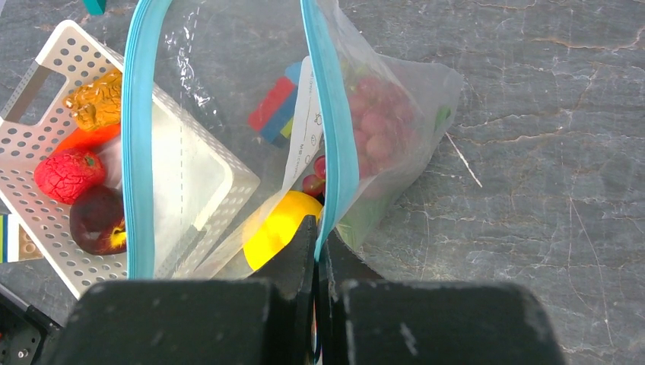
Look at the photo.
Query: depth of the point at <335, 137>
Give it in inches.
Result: 4.0
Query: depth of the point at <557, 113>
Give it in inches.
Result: 11.9
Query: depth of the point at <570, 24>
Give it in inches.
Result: 12.0
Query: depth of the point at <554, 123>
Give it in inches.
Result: 11.9
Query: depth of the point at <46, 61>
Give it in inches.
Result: 14.7
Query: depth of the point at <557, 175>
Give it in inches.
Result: 11.7
